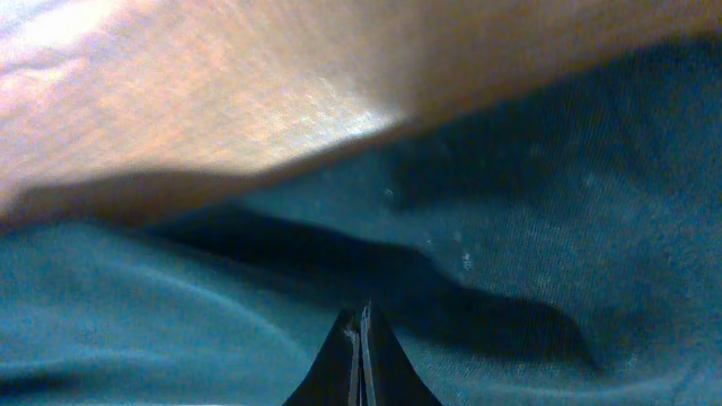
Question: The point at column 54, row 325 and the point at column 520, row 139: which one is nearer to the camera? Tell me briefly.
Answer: the point at column 520, row 139

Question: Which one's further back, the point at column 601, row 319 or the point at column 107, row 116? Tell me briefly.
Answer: The point at column 107, row 116 is the farther one.

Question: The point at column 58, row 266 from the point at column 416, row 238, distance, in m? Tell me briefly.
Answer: The distance is about 0.182 meters.

